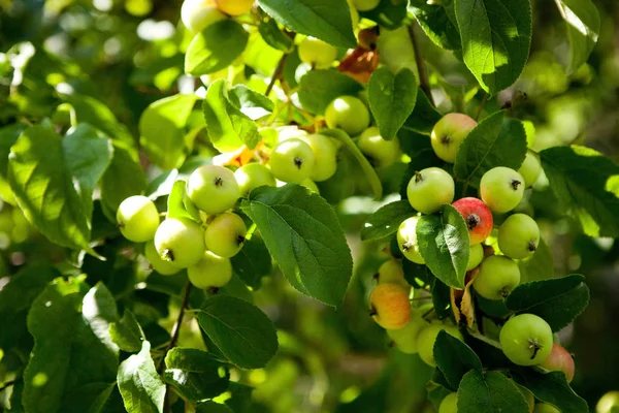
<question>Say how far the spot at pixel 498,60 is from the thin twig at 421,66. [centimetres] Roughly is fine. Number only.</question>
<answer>12</answer>
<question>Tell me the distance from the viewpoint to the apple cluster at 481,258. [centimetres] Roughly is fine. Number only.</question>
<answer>62</answer>
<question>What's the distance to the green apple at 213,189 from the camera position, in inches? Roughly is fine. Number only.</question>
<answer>24</answer>
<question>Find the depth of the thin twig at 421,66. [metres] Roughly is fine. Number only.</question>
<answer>0.72</answer>
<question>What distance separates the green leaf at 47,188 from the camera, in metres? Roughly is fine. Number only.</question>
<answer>0.68</answer>
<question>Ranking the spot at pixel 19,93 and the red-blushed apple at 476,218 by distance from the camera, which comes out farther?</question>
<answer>spot at pixel 19,93</answer>
